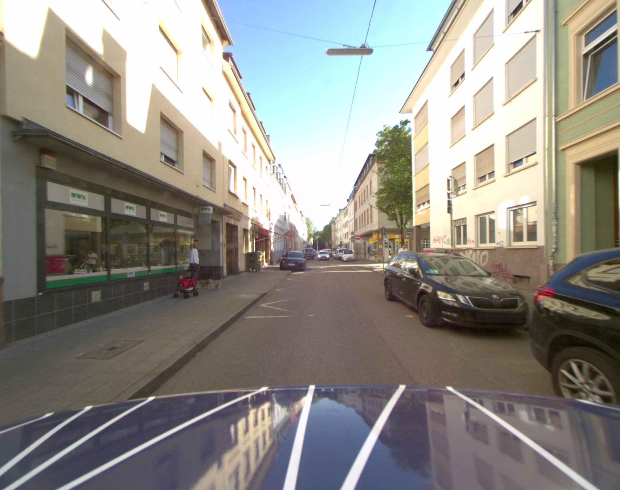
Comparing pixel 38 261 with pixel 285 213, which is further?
pixel 285 213

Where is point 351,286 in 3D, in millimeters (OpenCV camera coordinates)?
(1794, 1796, 11503)

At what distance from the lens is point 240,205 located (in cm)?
1617

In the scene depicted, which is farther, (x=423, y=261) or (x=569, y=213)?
(x=569, y=213)

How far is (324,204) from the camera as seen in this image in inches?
1327

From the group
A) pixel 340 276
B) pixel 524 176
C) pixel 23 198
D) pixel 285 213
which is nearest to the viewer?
pixel 23 198

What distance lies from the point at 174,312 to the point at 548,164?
11333 millimetres

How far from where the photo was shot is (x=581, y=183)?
279 inches

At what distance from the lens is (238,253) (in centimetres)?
1592

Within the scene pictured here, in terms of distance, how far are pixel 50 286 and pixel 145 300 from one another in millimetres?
2705

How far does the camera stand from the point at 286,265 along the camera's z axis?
63.9ft

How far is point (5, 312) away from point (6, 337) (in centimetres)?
40

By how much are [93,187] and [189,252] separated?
11.7ft

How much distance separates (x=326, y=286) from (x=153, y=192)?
717cm

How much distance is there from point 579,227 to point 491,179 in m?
4.45

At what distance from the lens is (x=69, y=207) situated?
17.2 ft

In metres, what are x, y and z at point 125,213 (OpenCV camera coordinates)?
(-4.60, -0.77, 6.73)

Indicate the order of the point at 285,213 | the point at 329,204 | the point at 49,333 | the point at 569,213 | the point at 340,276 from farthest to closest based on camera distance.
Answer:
the point at 285,213 → the point at 329,204 → the point at 340,276 → the point at 569,213 → the point at 49,333

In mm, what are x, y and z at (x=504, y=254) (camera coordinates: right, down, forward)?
(7209, 361, 9805)

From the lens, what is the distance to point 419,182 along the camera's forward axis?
1819 centimetres

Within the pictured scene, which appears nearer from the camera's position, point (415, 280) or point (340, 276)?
point (415, 280)

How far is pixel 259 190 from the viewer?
2183 cm

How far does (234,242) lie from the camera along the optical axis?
1591 cm
